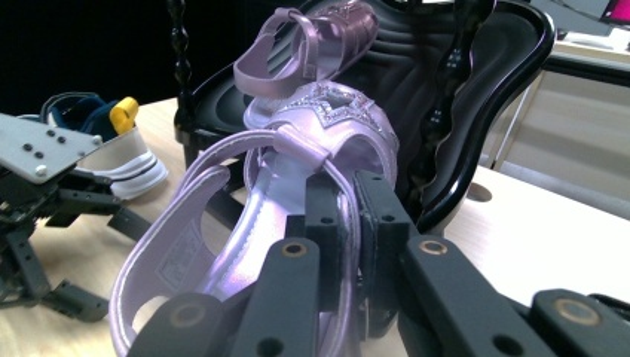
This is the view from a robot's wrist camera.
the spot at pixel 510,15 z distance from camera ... 12.2 inches
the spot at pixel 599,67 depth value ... 47.5 inches
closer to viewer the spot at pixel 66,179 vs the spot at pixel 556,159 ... the spot at pixel 66,179
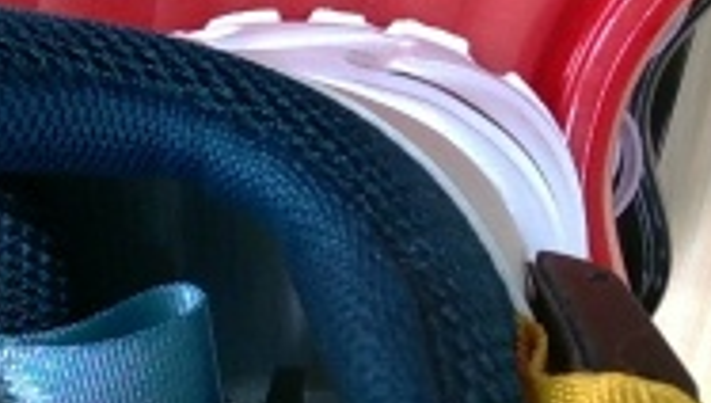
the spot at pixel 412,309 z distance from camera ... 2.9 inches
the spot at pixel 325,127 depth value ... 3.2 inches
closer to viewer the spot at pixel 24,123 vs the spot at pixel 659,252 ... the spot at pixel 24,123
